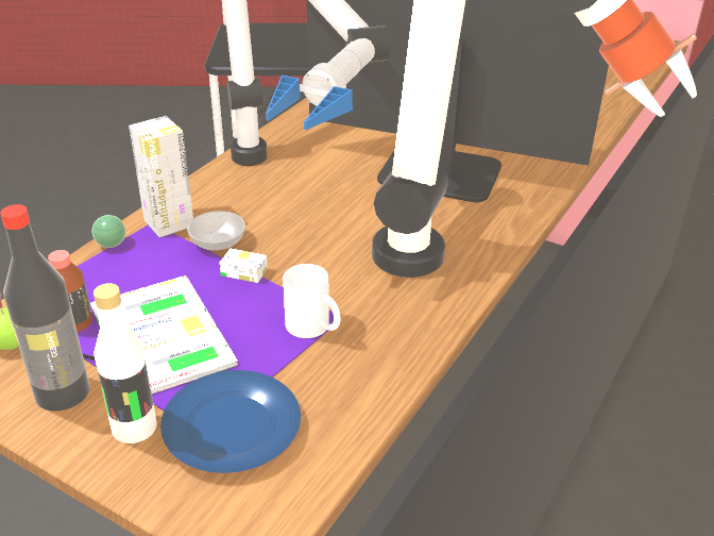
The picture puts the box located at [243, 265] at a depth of 1.4 m.
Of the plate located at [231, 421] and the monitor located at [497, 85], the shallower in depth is the plate.
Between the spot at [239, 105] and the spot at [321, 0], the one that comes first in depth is the spot at [321, 0].
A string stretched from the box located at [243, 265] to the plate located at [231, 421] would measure 0.3 m.
